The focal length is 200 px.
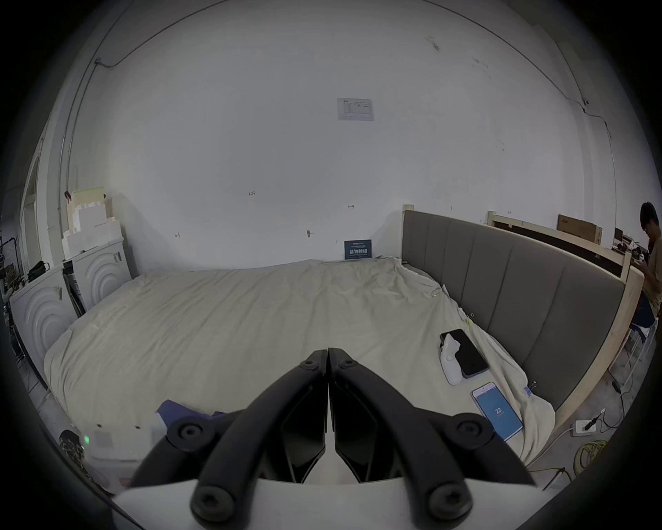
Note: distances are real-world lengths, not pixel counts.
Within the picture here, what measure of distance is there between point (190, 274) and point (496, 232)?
1555mm

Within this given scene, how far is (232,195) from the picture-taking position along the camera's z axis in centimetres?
109.3

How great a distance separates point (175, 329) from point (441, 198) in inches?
64.04

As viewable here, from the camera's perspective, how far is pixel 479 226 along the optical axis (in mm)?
489

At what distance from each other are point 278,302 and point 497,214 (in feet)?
5.805

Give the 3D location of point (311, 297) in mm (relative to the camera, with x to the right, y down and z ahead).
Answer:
(-79, 128, 766)

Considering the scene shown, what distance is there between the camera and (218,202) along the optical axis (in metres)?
1.100

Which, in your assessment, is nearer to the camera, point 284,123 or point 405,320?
point 405,320

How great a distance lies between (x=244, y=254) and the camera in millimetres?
1221

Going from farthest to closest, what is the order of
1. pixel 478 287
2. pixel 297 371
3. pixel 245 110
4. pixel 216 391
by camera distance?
pixel 245 110, pixel 478 287, pixel 216 391, pixel 297 371

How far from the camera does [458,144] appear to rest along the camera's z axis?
1036 mm

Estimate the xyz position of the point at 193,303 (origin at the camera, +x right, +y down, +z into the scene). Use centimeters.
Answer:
(-61.4, 16.7, 72.4)

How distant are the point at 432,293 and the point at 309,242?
79.7cm

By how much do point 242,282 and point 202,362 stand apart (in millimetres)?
560

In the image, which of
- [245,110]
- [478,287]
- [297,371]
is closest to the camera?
[297,371]

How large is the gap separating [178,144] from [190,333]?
51.36 inches

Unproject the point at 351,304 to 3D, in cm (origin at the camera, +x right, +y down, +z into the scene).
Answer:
(7.2, 14.1, 69.9)

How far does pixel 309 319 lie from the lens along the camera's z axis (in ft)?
2.082

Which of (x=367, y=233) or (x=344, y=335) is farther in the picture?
(x=367, y=233)

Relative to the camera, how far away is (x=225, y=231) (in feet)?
3.810

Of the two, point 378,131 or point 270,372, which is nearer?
point 270,372

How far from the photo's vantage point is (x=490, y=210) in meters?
1.208

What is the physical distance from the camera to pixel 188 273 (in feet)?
3.609
